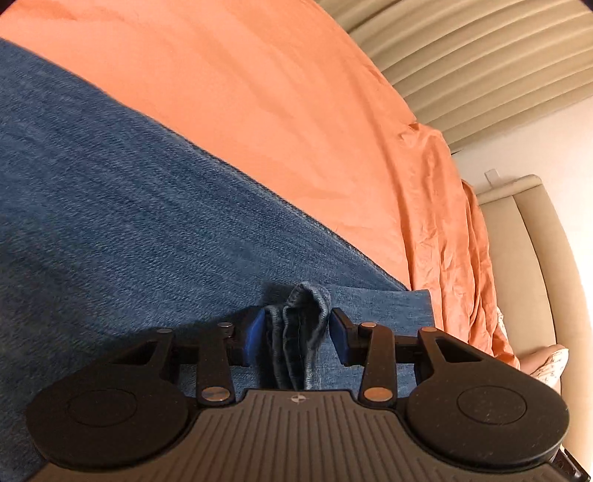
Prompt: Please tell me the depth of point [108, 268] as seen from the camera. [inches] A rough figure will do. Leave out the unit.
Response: 3

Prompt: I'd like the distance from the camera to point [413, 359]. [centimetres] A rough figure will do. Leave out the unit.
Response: 9

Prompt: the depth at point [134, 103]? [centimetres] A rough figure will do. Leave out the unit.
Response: 12

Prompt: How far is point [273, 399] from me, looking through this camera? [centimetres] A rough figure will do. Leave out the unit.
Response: 6

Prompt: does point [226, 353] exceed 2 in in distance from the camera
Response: yes

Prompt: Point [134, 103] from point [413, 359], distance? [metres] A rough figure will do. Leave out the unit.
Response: 0.18

